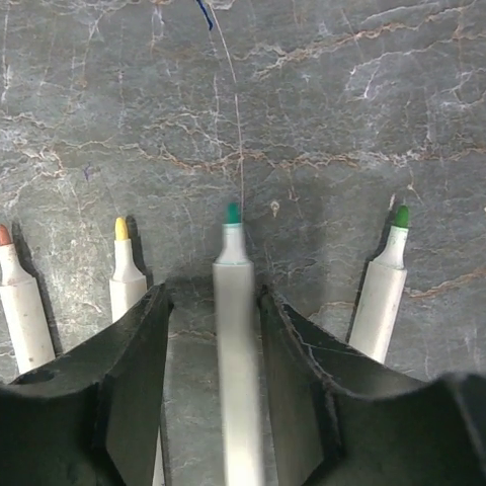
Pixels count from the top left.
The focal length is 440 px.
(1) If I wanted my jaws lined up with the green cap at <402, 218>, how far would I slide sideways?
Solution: Right: 6.3 cm.
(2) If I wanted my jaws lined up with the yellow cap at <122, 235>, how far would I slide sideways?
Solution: Left: 3.1 cm.
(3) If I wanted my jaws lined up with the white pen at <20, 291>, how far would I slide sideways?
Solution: Left: 6.6 cm.
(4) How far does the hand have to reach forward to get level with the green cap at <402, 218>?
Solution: Roughly 1.8 cm.
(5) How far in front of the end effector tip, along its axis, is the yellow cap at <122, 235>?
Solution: Roughly 1.4 cm.
